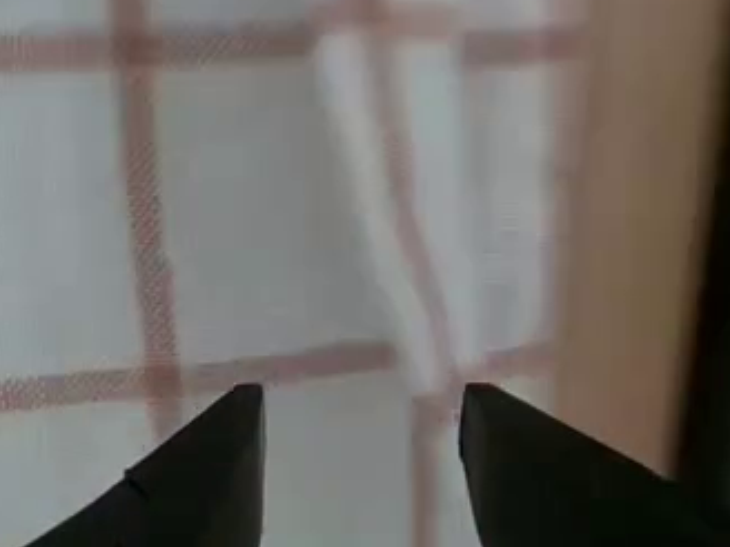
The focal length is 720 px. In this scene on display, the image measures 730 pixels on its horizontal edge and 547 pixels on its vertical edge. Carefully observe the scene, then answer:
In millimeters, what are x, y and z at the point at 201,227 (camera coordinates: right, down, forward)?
(-33, -9, 142)

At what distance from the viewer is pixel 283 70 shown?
14.3cm

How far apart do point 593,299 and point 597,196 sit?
0.93 inches

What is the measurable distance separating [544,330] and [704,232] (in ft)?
0.150

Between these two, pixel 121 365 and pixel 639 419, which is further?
pixel 639 419

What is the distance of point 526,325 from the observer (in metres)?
0.169

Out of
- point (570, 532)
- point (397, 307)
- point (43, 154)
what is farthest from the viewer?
point (397, 307)

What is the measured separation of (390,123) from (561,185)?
4.3 cm

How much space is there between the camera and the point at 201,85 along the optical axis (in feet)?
0.457

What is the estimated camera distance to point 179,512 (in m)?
0.064

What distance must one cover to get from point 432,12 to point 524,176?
0.133 ft

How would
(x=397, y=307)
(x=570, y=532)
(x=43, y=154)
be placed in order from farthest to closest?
1. (x=397, y=307)
2. (x=43, y=154)
3. (x=570, y=532)

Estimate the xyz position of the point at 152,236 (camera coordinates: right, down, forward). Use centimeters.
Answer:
(-4.2, -0.7, 14.0)

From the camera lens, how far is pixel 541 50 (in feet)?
0.522

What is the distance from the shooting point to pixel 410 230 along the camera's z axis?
0.157m

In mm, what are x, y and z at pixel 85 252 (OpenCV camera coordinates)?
(-54, -4, 137)

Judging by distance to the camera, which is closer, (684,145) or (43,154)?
(43,154)

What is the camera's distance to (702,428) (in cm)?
18.6

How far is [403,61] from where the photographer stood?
15.0 centimetres

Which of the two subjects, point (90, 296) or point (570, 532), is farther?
point (90, 296)

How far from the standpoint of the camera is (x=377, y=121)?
15.1cm
